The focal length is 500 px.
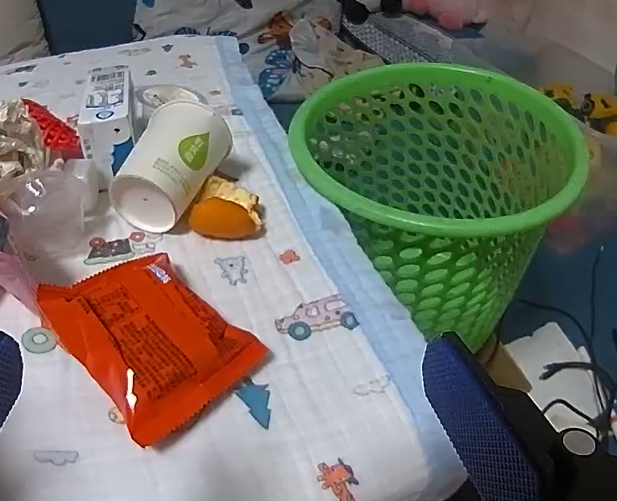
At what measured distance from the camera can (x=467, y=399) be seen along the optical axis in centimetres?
9.5

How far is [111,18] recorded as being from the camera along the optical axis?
3.994 feet

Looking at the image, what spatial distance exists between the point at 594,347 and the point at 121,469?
68.0 cm

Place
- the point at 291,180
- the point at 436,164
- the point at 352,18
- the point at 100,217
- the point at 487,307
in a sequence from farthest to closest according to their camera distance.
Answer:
the point at 352,18, the point at 436,164, the point at 487,307, the point at 291,180, the point at 100,217

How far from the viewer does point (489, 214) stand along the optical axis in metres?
0.563

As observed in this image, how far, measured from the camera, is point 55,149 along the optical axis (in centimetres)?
37.4

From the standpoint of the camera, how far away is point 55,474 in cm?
19.8

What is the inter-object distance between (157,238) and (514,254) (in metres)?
0.276

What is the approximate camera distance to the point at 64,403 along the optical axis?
229mm

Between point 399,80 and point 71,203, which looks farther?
point 399,80

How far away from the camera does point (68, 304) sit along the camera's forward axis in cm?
23.6

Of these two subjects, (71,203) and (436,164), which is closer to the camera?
(71,203)

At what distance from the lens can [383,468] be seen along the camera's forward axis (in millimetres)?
224

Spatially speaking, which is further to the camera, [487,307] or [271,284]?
[487,307]

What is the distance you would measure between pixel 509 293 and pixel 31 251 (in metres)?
0.408

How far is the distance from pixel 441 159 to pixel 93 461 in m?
0.487

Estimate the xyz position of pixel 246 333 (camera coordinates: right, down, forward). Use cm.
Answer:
(-3.2, 4.5, 26.2)

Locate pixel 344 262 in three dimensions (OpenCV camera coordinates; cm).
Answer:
(2.4, 0.8, 32.5)

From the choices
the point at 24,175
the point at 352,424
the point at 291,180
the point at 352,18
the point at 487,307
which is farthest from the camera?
the point at 352,18

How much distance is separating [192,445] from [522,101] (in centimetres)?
44.0

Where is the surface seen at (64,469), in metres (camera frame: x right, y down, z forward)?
(-0.111, 0.109, 0.201)

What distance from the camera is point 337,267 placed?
0.323 m

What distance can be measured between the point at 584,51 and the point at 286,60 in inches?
29.44
